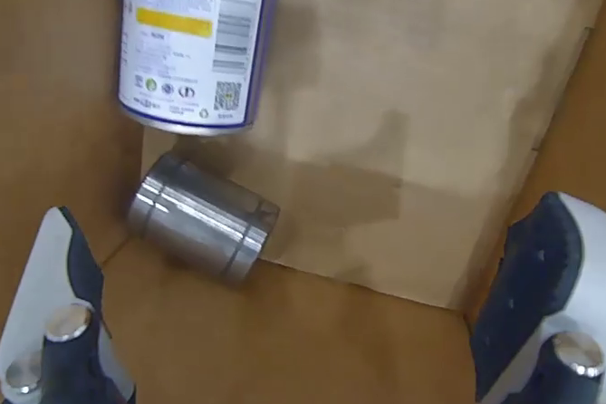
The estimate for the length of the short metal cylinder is 6.9 centimetres.
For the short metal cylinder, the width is 4.8 centimetres.
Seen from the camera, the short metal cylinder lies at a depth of 21.6 centimetres.
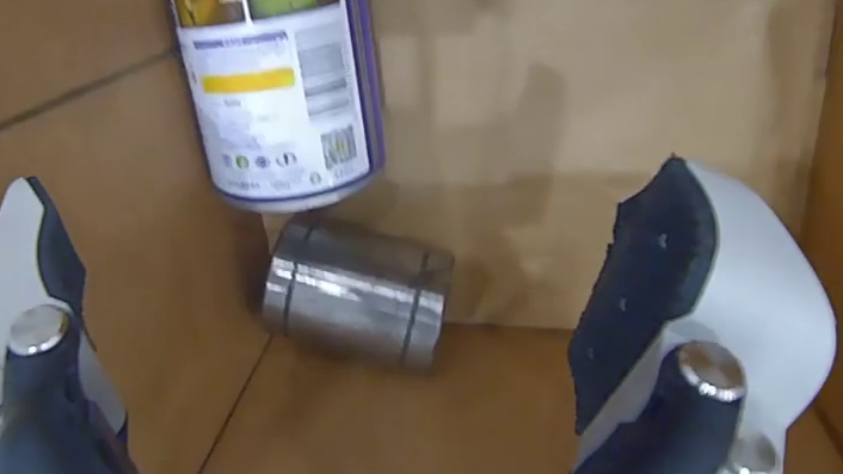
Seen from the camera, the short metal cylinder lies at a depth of 21.3 centimetres.
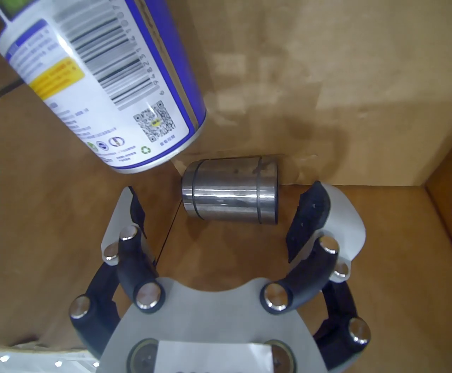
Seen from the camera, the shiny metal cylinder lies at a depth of 12.5 centimetres.
